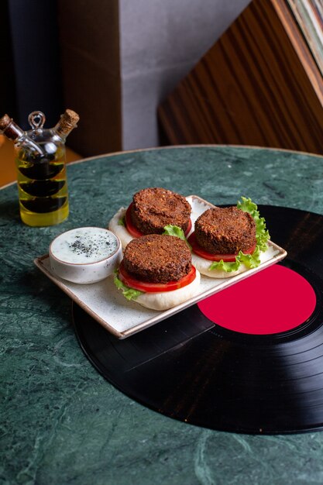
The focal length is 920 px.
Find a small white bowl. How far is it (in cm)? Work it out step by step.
Pixel: (85, 254)
Endpoints: (49, 259), (121, 250)
Size in the image = √((121 - 49)² + (259 - 250)²) = 73 px
Physical size ≈ 6.3 cm
Distance = focal length · physical size / size in the image = 920 · 6.3 / 73 = 79.4 cm
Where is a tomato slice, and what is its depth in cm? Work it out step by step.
Pixel: (155, 285)
Endpoints: (120, 279), (190, 282)
Size in the image = √((190 - 120)² + (282 - 279)²) = 70 px
Physical size ≈ 5.8 cm
Distance = focal length · physical size / size in the image = 920 · 5.8 / 70 = 76.2 cm
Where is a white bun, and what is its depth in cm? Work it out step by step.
Pixel: (169, 296)
Endpoints: (136, 302), (197, 287)
Size in the image = √((197 - 136)² + (302 - 287)²) = 63 px
Physical size ≈ 5.1 cm
Distance = focal length · physical size / size in the image = 920 · 5.1 / 63 = 74.5 cm
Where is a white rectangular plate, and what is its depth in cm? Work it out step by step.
Pixel: (132, 311)
Endpoints: (76, 302), (285, 253)
Size in the image = √((285 - 76)² + (302 - 253)²) = 215 px
Physical size ≈ 18.0 cm
Distance = focal length · physical size / size in the image = 920 · 18.0 / 215 = 77.0 cm
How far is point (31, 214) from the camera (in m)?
0.92
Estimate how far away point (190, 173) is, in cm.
102.7
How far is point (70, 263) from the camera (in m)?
0.78
